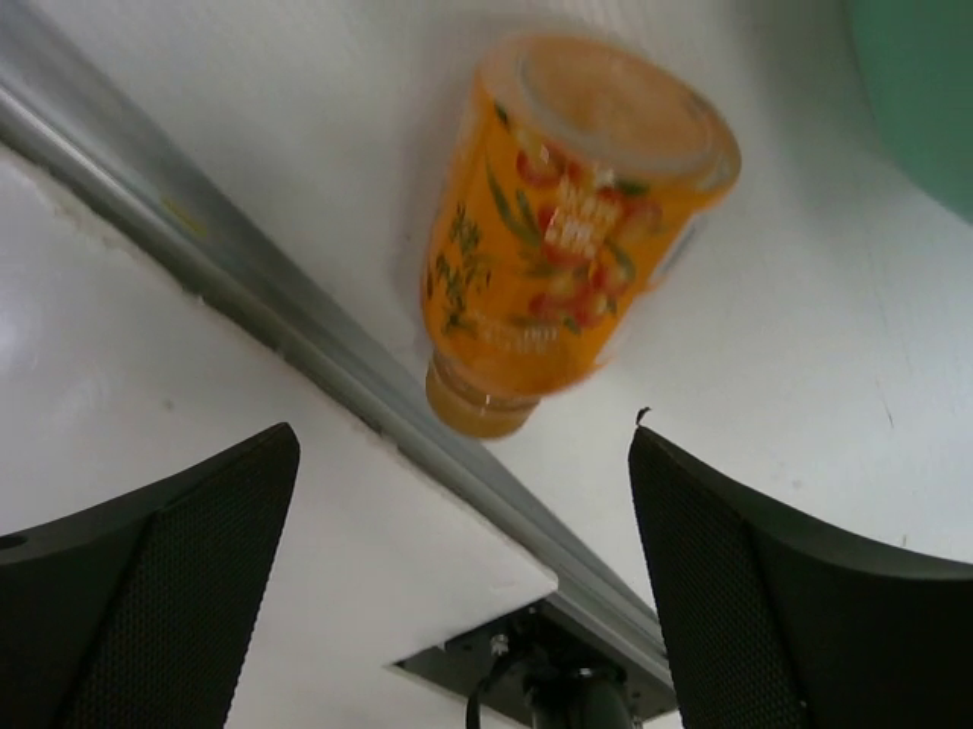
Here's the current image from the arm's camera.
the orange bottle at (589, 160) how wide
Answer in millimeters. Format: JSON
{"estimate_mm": 51}

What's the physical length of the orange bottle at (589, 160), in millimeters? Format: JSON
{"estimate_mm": 103}

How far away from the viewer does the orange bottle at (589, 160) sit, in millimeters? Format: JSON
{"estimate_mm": 116}

